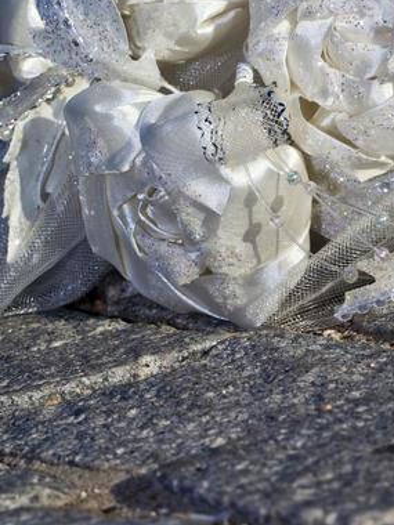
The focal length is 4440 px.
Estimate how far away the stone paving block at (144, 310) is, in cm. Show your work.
Opposite edges: (78, 301), (232, 330)
True size ≈ 4.4 cm
Apparent size = sqrt((232 - 78)^2 + (330 - 301)^2) = 157 px
Depth = focal length * true size / apparent size = 4440 * 4.4 / 157 = 124.4 cm
